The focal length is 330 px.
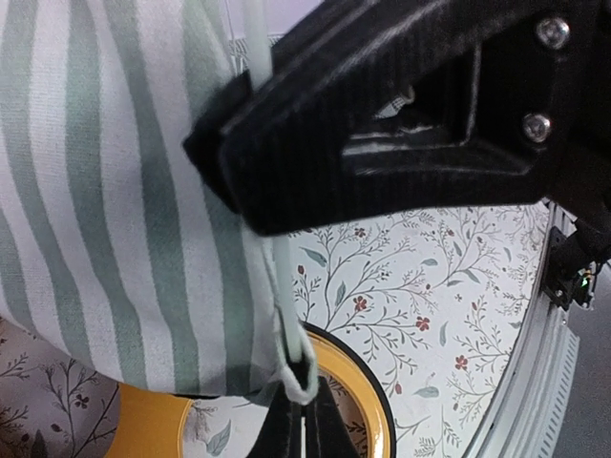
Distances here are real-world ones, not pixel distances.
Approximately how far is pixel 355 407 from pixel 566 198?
21.1cm

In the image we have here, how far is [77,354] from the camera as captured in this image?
75 mm

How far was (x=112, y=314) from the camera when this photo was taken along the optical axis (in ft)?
0.239

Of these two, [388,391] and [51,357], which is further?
[388,391]

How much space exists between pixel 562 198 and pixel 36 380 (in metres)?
0.328

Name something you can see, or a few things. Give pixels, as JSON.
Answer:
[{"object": "thin white pole", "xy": [284, 286]}]

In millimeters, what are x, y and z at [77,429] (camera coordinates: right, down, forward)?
(-168, 153, 169)

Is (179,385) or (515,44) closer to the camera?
(515,44)

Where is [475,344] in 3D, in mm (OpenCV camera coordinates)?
(193, 134, 311)

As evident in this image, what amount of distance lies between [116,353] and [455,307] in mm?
349

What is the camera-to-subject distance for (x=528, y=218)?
504 millimetres

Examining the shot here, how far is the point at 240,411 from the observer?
0.719 feet

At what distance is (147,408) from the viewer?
16.7cm

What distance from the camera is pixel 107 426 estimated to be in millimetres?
180

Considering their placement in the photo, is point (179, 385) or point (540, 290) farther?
point (540, 290)

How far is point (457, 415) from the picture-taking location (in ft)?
0.841

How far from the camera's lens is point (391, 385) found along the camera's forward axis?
0.263 meters

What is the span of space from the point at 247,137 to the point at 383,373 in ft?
0.936
